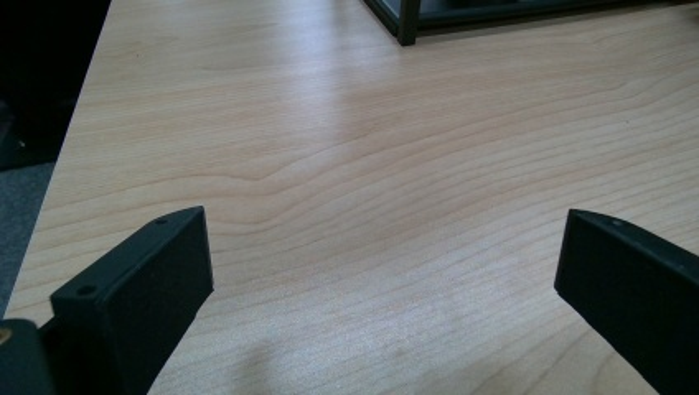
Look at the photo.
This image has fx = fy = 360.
Question: Distance from camera: which is greater, pixel (239, 33) or pixel (37, 125)? Reply in plain English.
Answer: My answer is pixel (37, 125).

Question: For this photo, is pixel (696, 218) or pixel (384, 107) closer to the camera? Reply in plain English.
Answer: Closer: pixel (696, 218)

Question: If I'm looking through this camera, how far away is pixel (523, 120)? Roughly is fine. Reply in plain English.
Answer: It's about 0.19 metres away.

Question: Tell me how far into the scene pixel (523, 122) sits, measured from the camera. Roughly is fine. Reply in plain English.
Answer: 0.19 metres from the camera.

